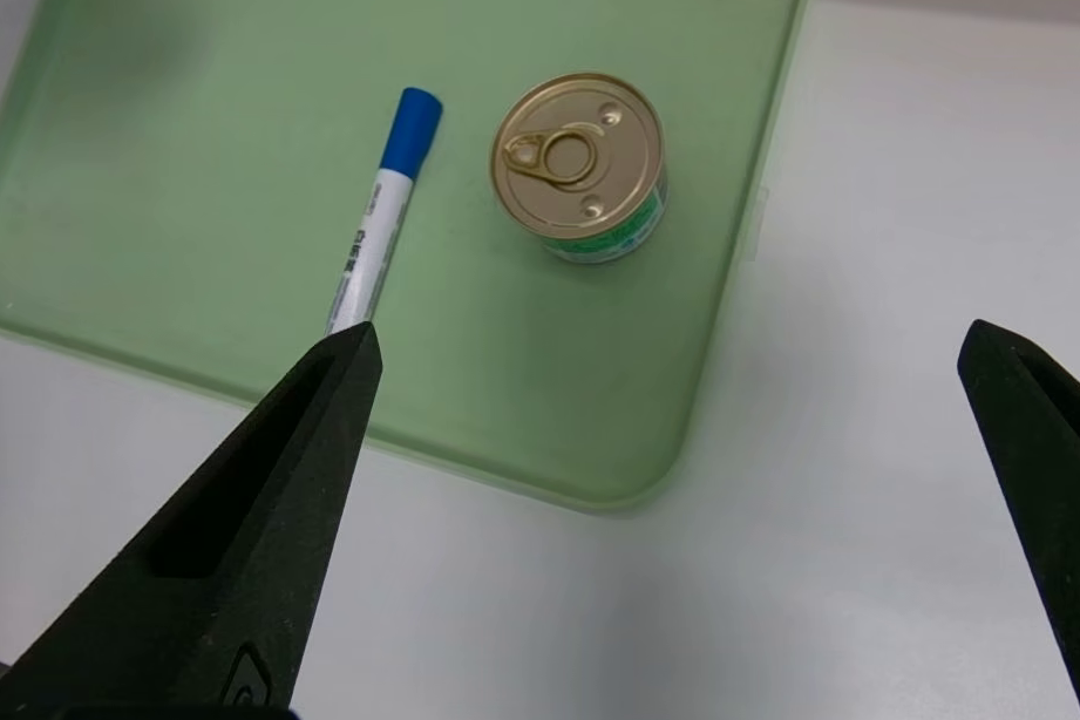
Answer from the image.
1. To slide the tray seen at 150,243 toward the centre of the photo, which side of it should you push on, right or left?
left
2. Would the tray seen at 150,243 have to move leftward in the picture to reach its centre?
no
